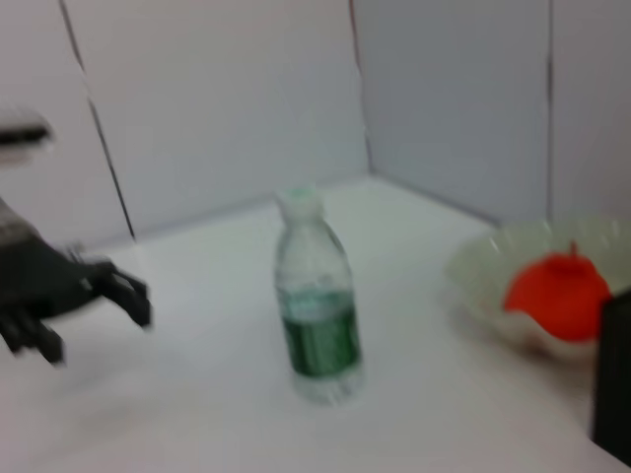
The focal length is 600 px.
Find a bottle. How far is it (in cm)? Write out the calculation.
Location: (314, 280)
Endpoints: (278, 301), (353, 292)
Apparent size = √((353 − 278)² + (301 − 292)²) = 76 px
Actual size ≈ 5.6 cm
Distance = focal length × actual size ÷ apparent size = 600 × 5.6 ÷ 76 = 44.2 cm
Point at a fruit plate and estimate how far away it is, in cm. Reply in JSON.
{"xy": [483, 268], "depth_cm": 57.4}
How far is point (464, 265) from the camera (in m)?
0.56
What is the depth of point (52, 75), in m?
0.77
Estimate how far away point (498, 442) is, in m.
0.41
